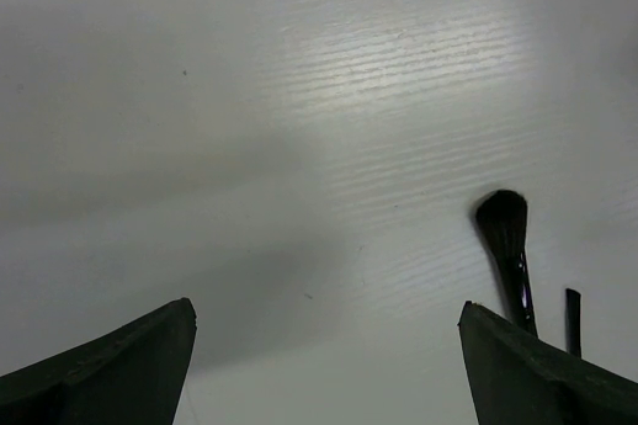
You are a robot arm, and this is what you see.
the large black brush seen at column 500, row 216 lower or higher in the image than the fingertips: higher
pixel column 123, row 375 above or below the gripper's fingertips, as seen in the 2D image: below
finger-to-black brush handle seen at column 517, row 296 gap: 13.6cm
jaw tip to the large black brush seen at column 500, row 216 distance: 11.6cm
